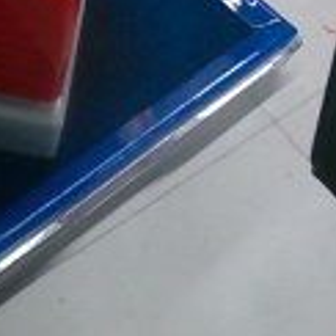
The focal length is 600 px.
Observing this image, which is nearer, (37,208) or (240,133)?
(37,208)

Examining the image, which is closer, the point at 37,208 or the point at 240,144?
the point at 37,208

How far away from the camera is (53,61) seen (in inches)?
4.33

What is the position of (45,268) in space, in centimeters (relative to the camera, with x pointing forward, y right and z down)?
(14.0, -2.9, 2.4)

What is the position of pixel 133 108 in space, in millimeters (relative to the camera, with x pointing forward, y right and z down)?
(147, -9, -15)

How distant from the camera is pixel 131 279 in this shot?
0.14 meters

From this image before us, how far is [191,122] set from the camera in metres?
0.15

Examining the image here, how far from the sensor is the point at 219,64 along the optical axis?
0.16m

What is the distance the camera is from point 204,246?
6.08 inches

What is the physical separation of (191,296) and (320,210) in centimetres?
4.3

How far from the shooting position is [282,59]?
6.71 inches

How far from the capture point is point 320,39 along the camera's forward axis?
7.60 inches

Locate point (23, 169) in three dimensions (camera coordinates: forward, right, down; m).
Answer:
(0.133, -0.033, 0.000)

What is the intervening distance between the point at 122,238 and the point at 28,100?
0.05 m

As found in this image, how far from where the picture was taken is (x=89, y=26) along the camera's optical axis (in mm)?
154

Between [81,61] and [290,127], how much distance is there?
0.206ft

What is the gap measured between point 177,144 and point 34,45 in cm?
5.5

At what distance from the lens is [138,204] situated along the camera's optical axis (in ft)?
0.51

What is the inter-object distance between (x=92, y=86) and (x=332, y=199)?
7.0 centimetres
